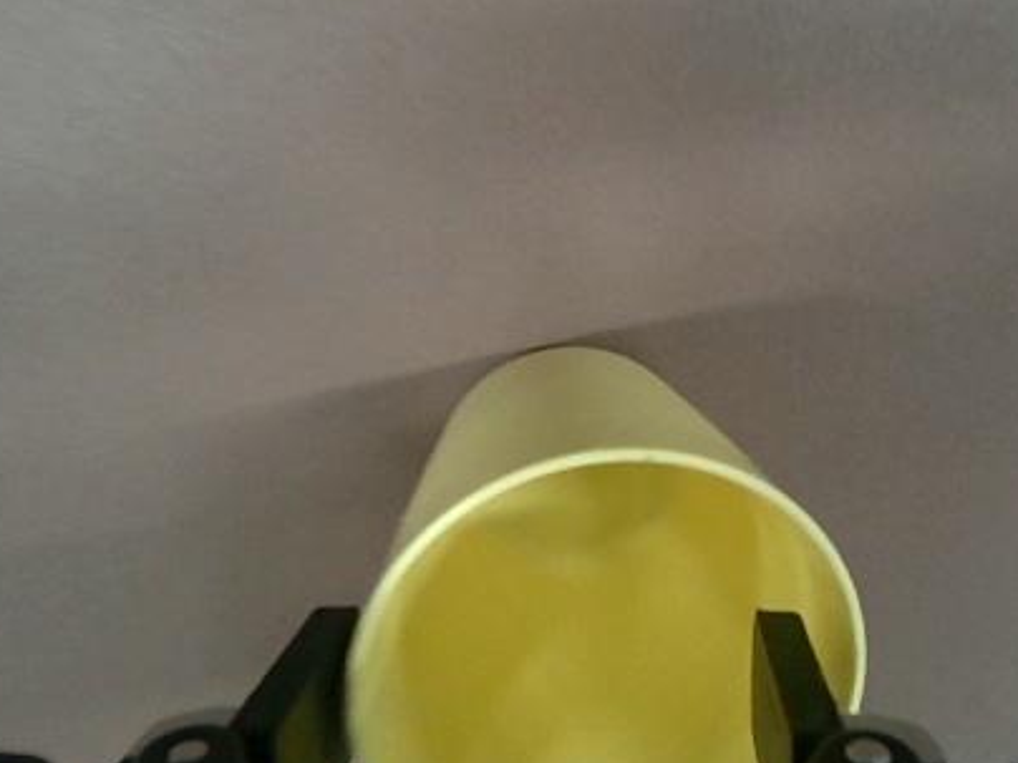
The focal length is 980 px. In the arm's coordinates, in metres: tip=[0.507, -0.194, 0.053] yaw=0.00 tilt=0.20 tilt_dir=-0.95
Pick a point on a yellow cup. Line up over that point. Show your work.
Yellow cup: at (553, 650)
Where the gripper would land: (540, 548)
Gap right in the image ≈ 0.001 m
Gap up in the image ≈ -0.009 m
Image right, in the arm's axes = (cos(yaw), sin(yaw)) = (cos(0.00), sin(0.00)) = (1.000, 0.000)
Image up, in the arm's axes = (-sin(yaw), cos(yaw)) = (0.000, 1.000)
Move = gap right × image right + gap up × image up = 0.001 × (1.000, 0.000) + (-0.009) × (0.000, 1.000) = (0.001, -0.009) m
New position = tip + move = (0.507, -0.194) + (0.001, -0.009) = (0.508, -0.203) m
Length of the move = √(0.001² + (-0.009)²) = 0.009 m
Already lined up (within 0.02 m)? 0.009 < 0.02, so yes
